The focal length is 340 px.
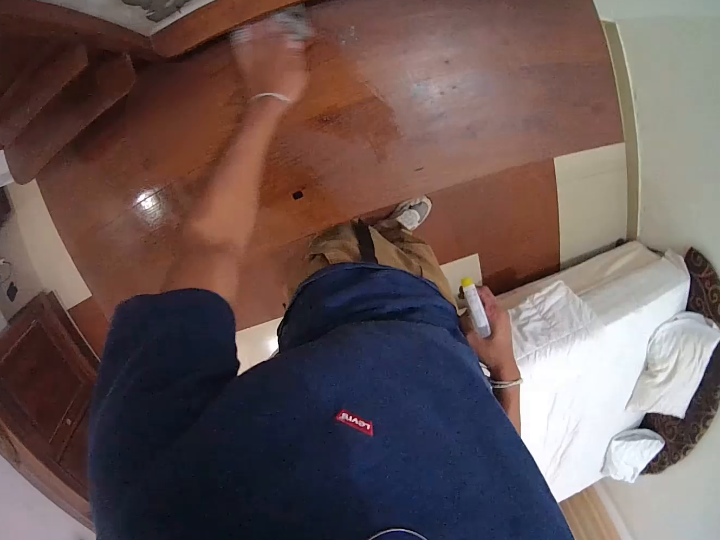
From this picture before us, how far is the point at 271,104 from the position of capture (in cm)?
42.2

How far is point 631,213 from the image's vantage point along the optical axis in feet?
4.667

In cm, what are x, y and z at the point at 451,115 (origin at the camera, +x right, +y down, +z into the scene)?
(15.9, -27.2, 52.5)

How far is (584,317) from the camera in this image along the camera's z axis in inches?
41.57

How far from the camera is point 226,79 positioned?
1.490 feet

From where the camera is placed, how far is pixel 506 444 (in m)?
0.238

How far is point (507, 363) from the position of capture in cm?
44.7

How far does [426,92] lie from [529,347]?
90.2 centimetres

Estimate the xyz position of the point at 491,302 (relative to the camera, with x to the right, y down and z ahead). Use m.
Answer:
(0.200, 0.048, 0.481)

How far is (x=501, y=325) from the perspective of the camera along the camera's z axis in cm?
46.3

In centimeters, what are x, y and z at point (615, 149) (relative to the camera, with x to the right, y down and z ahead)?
(132.1, -66.0, 128.3)

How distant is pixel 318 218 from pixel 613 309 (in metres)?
1.173

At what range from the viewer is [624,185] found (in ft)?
4.490

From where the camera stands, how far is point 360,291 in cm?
41.0

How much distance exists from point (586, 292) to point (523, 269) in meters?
0.376

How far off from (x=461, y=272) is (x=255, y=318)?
0.951 m
